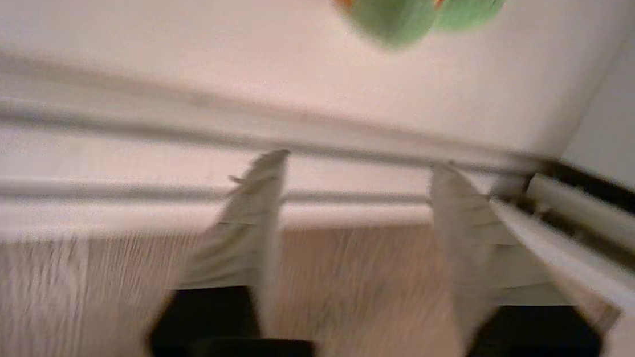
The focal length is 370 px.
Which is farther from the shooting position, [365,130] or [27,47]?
[365,130]

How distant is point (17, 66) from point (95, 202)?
8.0 cm

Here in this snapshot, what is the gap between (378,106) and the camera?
0.985ft

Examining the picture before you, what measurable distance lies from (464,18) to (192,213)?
0.215 meters

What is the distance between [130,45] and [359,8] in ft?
0.390

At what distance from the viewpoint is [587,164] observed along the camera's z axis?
0.467 metres

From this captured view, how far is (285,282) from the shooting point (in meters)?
0.434

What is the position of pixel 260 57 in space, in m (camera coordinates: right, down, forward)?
(-0.035, -0.074, 0.227)

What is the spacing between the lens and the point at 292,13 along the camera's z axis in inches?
8.84

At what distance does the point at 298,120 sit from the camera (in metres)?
0.266

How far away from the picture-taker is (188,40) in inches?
7.91

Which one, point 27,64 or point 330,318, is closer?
point 27,64

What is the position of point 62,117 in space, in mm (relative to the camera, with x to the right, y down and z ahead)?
(-128, -31, 187)

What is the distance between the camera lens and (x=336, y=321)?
0.526 m

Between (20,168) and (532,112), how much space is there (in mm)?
485

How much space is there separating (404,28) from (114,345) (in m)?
0.357

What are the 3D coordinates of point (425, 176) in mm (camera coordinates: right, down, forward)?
(114, -2, 385)

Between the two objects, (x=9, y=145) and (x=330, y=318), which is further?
(x=330, y=318)

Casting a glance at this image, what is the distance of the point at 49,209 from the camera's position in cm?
20.5

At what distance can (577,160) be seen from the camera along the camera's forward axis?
18.84 inches

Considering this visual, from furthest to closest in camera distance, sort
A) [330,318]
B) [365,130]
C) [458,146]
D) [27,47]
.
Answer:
[330,318] > [458,146] > [365,130] > [27,47]

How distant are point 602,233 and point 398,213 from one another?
0.254 meters

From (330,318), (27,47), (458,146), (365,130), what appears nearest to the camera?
(27,47)
